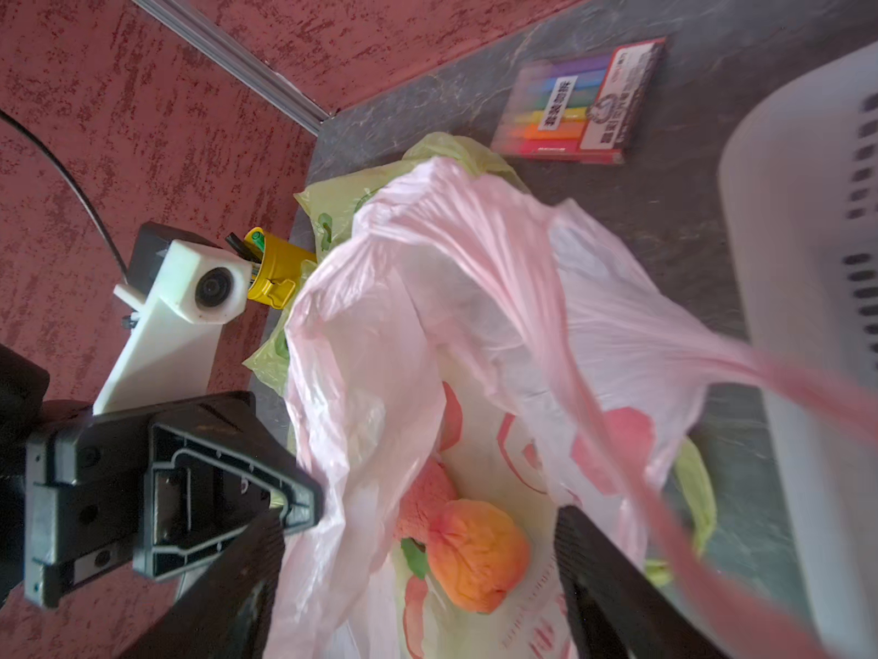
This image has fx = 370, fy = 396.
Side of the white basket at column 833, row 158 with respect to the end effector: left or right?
Right
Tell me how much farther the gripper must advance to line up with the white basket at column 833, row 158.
11 cm
